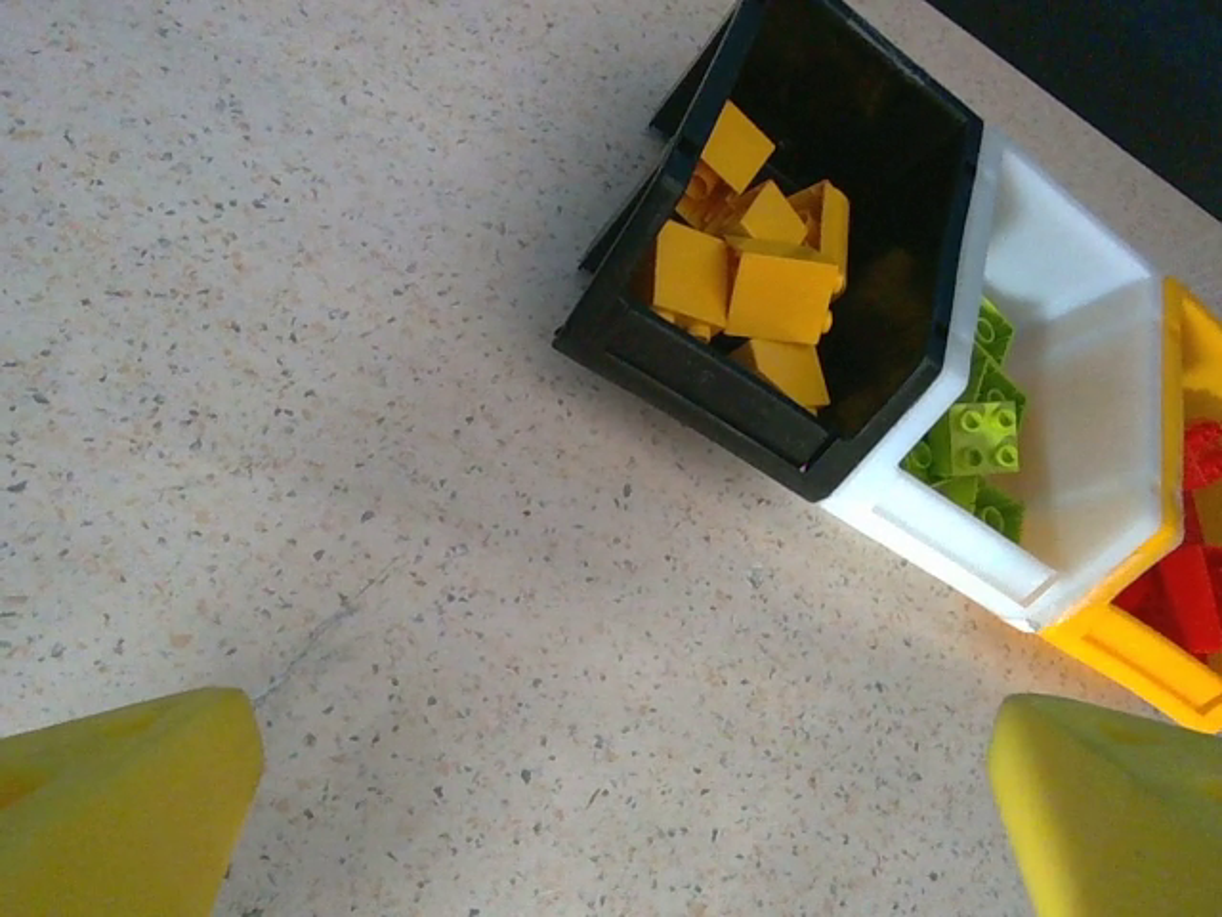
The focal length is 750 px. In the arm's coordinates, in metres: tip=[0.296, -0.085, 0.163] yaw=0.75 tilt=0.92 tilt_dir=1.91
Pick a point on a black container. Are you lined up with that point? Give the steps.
Black container: at (850, 113)
Spot straight below the gripper: (385, 725)
Offset right in the image ~ 0.150 m
Offset up in the image ~ 0.242 m
Image right, in the arm's axes = (cos(yaw), sin(yaw)) = (cos(0.75), sin(0.75)) = (0.732, 0.682)
Image up, in the arm's axes = (-sin(yaw), cos(yaw)) = (-0.682, 0.732)
Move = offset right * image right + offset up * image up = 0.150 * (0.732, 0.682) + 0.242 * (-0.682, 0.732) = (-0.055, 0.279) m
Target = tip + move = (0.296, -0.085) + (-0.055, 0.279) = (0.241, 0.194) m
Distance to move = sqrt((-0.055)**2 + 0.279**2) = 0.284 m
Lined up (within 0.02 m)? 0.284 >= 0.02, so no
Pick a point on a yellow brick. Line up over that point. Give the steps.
Yellow brick: at (791, 367)
Spot straight below the gripper: (385, 725)
Offset right in the image ~ 0.133 m
Offset up in the image ~ 0.132 m
Image right, in the arm's axes = (cos(yaw), sin(yaw)) = (cos(0.75), sin(0.75)) = (0.732, 0.682)
Image up, in the arm's axes = (-sin(yaw), cos(yaw)) = (-0.682, 0.732)
Move = offset right * image right + offset up * image up = 0.133 * (0.732, 0.682) + 0.132 * (-0.682, 0.732) = (0.007, 0.187) m
Target = tip + move = (0.296, -0.085) + (0.007, 0.187) = (0.303, 0.102) m
Distance to move = sqrt(0.007**2 + 0.187**2) = 0.187 m
Already lined up (within 0.02 m)? 0.187 >= 0.02, so no
